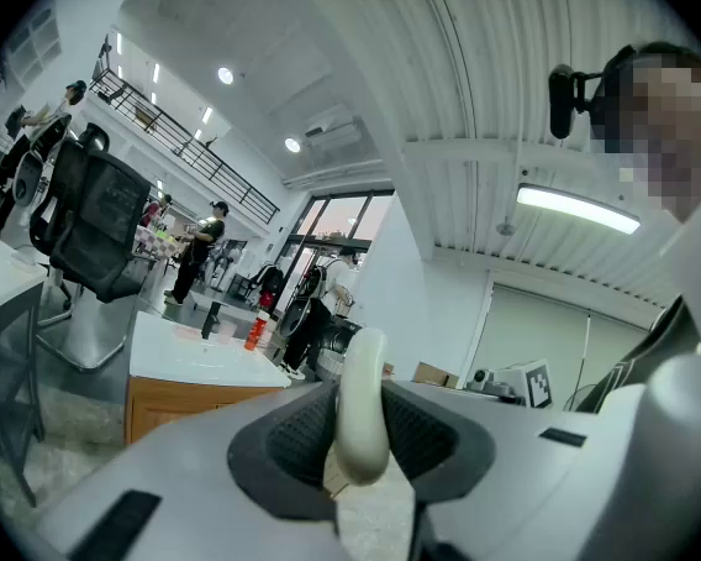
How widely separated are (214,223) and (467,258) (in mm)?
3832

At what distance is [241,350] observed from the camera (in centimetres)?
82.7

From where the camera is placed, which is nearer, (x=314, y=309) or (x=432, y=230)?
(x=314, y=309)

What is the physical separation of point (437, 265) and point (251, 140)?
714.8cm

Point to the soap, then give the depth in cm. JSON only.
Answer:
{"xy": [362, 402], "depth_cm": 9.6}

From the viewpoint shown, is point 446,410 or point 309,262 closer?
point 446,410

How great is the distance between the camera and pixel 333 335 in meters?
2.763

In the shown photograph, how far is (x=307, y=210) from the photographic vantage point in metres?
6.345

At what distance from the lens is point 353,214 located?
511.0 cm

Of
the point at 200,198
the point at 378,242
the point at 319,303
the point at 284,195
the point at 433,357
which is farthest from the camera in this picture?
the point at 284,195

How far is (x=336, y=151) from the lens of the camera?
202.27 inches

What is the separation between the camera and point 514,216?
165.4 centimetres

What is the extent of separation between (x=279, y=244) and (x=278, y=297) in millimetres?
1879

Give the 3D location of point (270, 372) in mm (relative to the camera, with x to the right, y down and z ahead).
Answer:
(-367, 420, 764)

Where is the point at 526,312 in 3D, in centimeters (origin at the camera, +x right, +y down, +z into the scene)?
(254.1, 44.0, 205.2)

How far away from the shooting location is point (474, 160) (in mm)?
1300

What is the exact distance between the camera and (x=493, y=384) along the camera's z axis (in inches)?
6.79

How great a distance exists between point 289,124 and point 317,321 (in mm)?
5920
